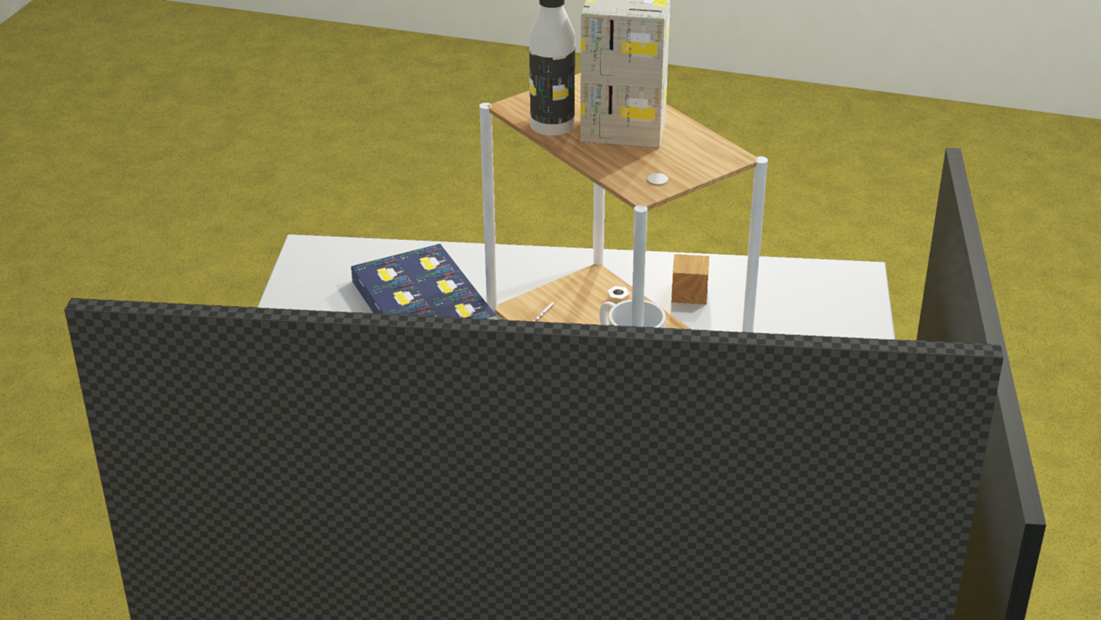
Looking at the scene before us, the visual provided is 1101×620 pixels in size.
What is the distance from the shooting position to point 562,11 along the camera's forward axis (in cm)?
190.4

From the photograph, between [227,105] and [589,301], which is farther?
[227,105]

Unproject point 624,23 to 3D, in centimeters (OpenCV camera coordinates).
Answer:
(8.5, -32.7, 186.2)

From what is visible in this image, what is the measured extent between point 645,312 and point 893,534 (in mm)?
565

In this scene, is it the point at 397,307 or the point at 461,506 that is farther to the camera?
the point at 397,307

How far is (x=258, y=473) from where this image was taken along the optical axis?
1654 mm

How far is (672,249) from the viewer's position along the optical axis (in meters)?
3.865

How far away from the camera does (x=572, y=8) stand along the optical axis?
4.649 meters

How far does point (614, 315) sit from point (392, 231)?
1.921 m

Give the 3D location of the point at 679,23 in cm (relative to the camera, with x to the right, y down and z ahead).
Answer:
(36.1, -80.2, 458.1)

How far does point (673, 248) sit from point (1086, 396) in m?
1.003

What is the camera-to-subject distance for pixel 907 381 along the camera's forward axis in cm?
151.3

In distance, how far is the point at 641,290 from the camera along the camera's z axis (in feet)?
6.205

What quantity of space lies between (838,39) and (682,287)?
2442mm

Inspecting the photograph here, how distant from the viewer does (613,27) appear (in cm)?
186.8

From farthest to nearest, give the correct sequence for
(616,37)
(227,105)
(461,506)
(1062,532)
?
(227,105) → (1062,532) → (616,37) → (461,506)

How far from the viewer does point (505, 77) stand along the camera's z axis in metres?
4.597
